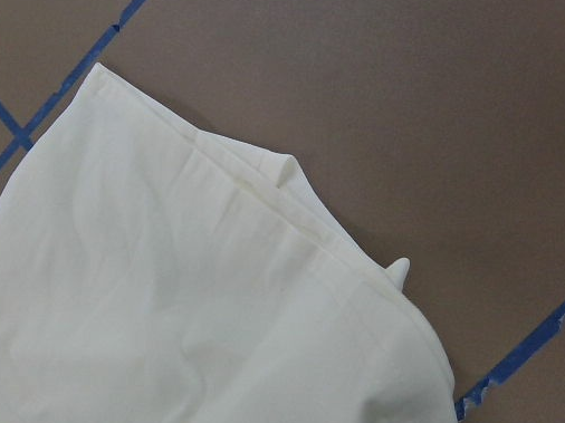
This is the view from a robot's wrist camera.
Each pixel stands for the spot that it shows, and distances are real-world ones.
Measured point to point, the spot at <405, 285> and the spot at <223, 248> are 134 millimeters apart.
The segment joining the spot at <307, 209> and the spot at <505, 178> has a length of 133 millimeters.
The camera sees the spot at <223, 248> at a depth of 384 millimeters.
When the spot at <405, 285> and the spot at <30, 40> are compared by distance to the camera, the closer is the spot at <405, 285>.
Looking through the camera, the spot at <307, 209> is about 366 millimeters away.
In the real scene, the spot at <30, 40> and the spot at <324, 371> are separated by 383 millimeters, point to point.
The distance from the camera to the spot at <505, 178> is 327 millimeters.
